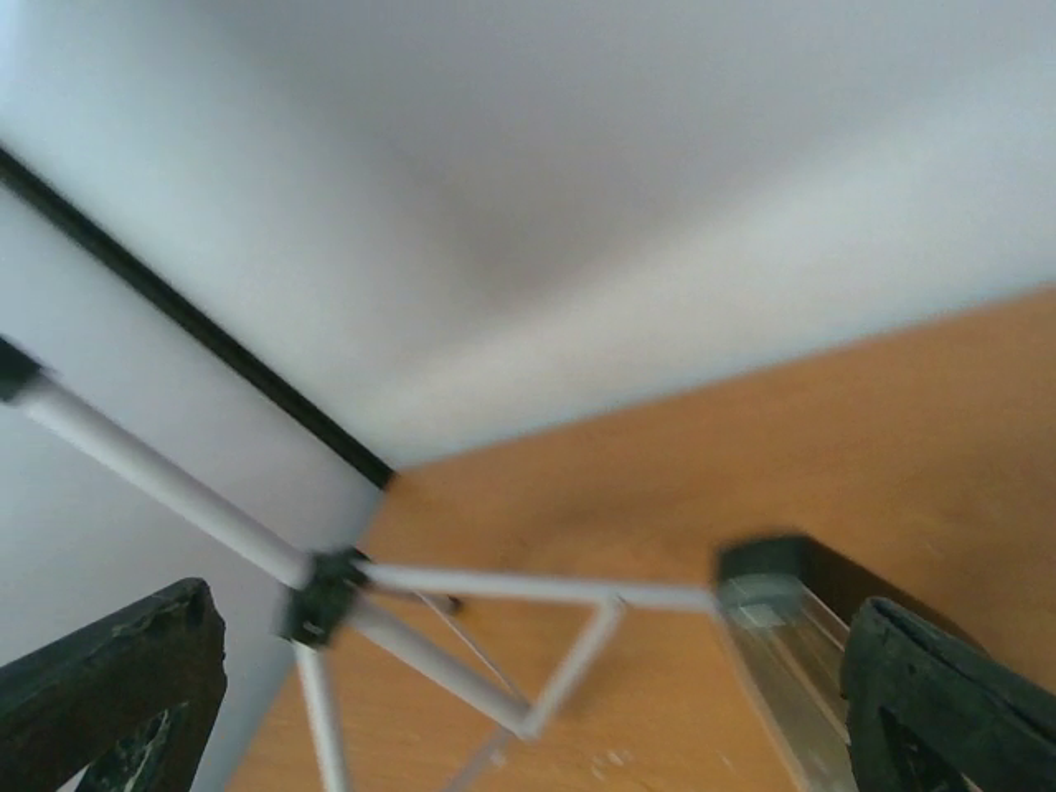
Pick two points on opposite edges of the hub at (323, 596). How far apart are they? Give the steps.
Real span ≈ 5.8 cm
Edges: (296, 640), (354, 547)
Span in the image = √((354 − 296)² + (640 − 547)²) = 110 px
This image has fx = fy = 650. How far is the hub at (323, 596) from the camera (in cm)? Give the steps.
Depth = focal length × real span / span in the image = 650 × 5.8 / 110 = 34.3 cm
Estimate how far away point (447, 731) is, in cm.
57.0
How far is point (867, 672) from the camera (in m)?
0.087
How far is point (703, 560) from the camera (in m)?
0.515
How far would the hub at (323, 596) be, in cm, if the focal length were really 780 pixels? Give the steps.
Depth = focal length × real span / span in the image = 780 × 5.8 / 110 = 41.1 cm
